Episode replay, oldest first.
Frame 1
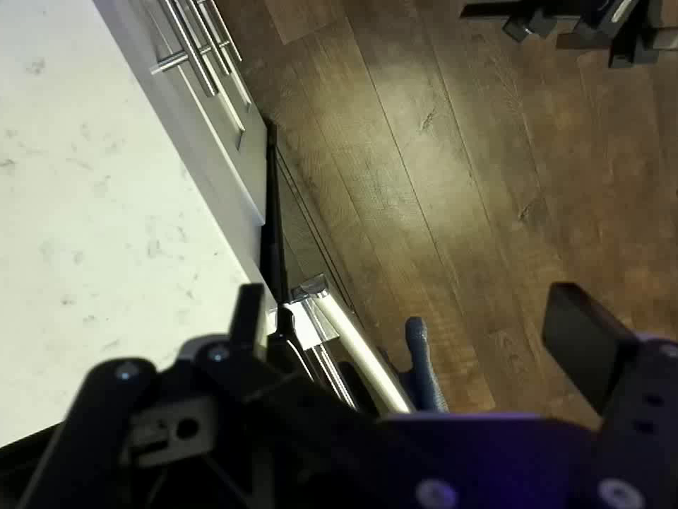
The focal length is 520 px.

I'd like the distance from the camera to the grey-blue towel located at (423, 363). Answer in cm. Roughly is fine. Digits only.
82

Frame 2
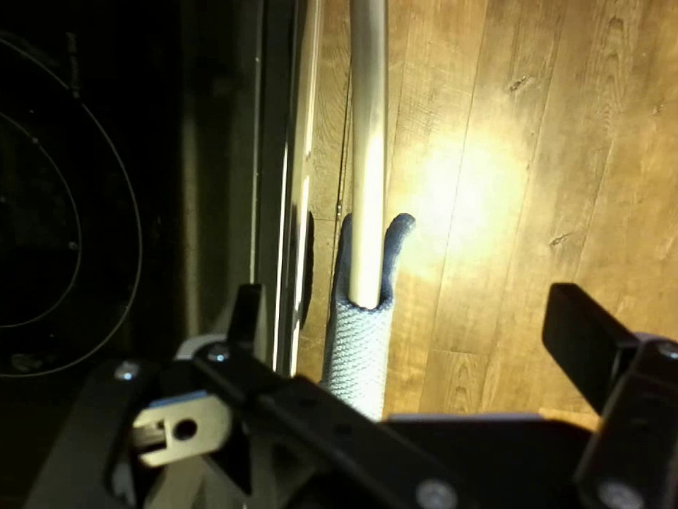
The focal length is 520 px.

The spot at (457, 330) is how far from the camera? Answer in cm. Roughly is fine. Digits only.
133

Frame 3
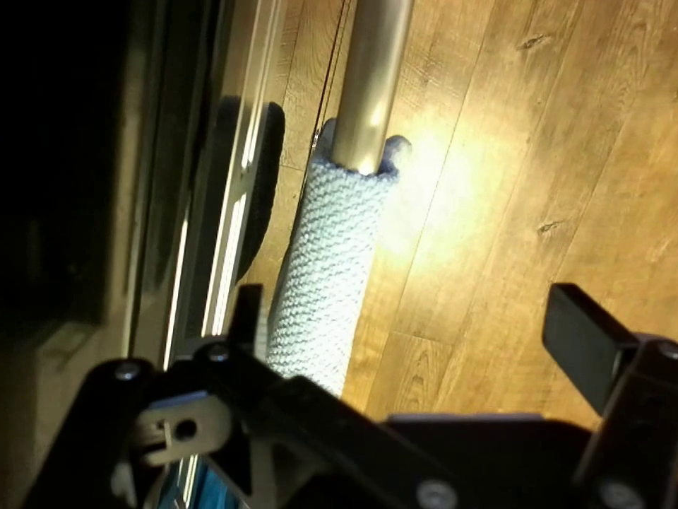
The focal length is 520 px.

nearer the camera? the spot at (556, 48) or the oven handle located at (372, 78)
oven handle located at (372, 78)

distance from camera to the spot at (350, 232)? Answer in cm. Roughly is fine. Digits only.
24

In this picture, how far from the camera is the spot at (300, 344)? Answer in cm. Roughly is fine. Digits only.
26

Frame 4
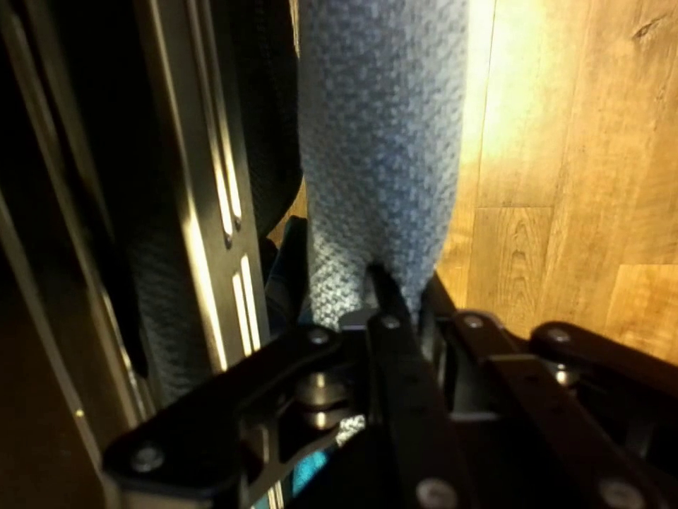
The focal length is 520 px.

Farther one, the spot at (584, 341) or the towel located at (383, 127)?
towel located at (383, 127)

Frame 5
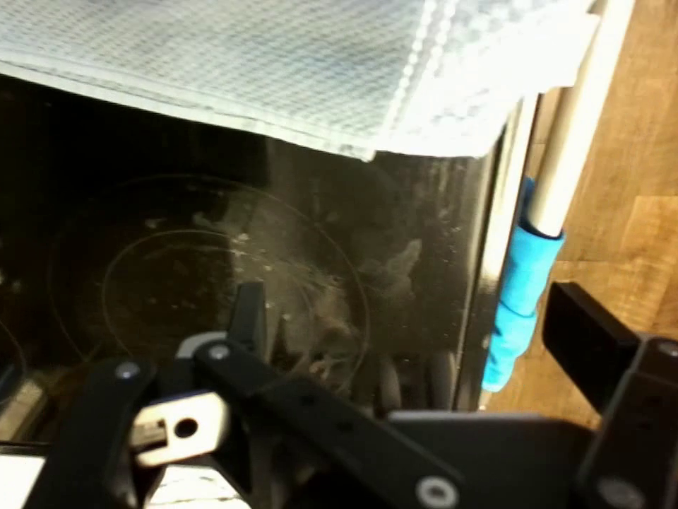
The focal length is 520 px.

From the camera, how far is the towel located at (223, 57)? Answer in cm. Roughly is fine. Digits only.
25

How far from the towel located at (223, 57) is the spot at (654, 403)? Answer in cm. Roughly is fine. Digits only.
23

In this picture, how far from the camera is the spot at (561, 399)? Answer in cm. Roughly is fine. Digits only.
170

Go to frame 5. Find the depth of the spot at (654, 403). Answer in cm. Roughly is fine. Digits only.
10

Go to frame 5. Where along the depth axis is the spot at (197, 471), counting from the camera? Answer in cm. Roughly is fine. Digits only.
47

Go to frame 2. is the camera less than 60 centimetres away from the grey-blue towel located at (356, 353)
Yes.

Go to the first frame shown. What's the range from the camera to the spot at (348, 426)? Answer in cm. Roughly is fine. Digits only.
9

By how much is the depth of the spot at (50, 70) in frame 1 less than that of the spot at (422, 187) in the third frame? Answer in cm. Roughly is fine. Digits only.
79

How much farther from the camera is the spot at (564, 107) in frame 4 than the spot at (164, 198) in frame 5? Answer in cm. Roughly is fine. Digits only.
66

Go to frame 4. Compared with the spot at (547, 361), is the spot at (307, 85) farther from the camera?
Yes.

